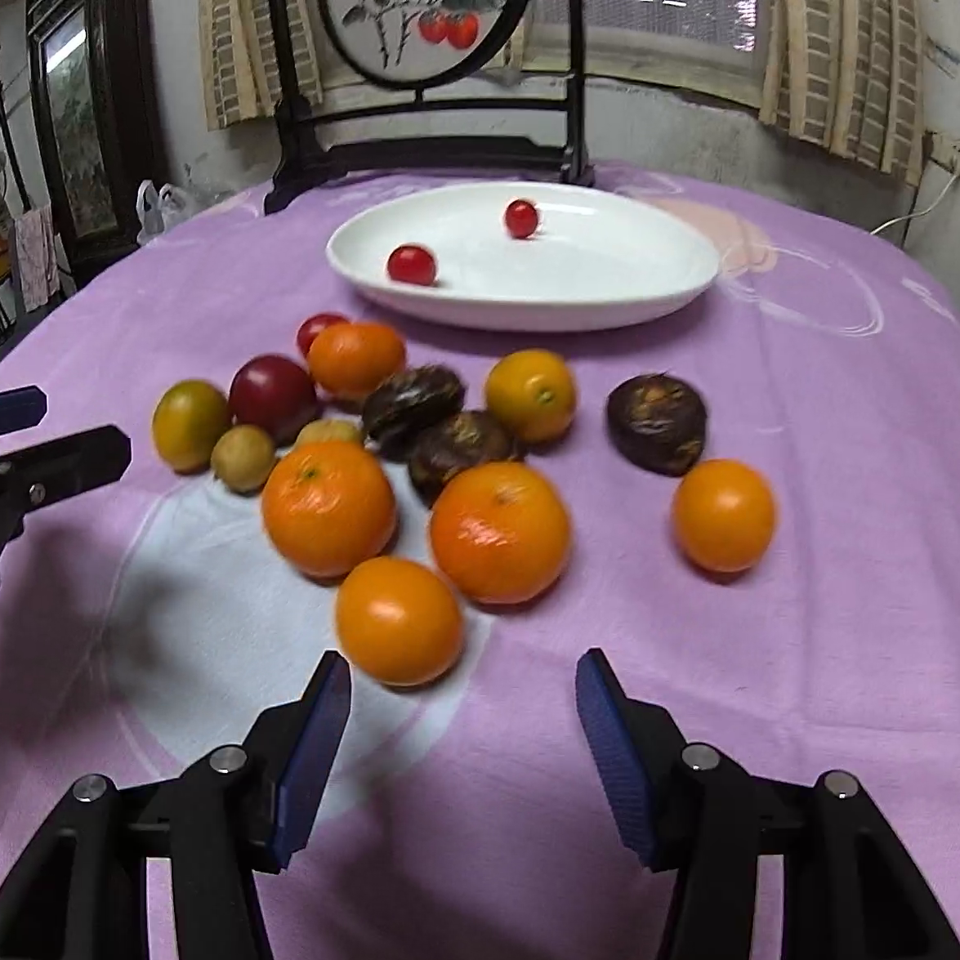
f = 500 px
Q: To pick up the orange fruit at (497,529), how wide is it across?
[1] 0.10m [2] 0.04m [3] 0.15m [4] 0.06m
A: 2
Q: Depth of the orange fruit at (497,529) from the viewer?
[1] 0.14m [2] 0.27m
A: 1
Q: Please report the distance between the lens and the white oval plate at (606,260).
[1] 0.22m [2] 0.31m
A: 2
